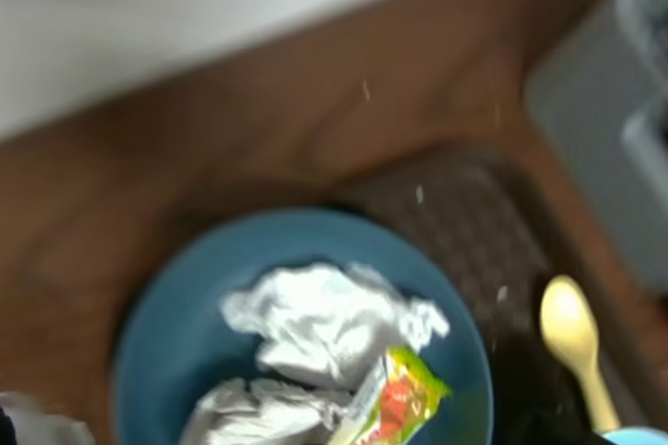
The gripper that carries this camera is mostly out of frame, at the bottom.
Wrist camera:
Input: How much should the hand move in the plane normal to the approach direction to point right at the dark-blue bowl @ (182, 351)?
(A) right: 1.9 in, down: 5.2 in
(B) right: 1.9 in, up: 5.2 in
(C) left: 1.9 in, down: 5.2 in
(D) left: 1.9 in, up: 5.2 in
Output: (C)
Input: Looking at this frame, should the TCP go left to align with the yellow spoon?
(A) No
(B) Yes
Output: (A)
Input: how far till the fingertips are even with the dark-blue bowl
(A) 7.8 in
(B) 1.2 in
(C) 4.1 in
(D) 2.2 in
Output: (A)
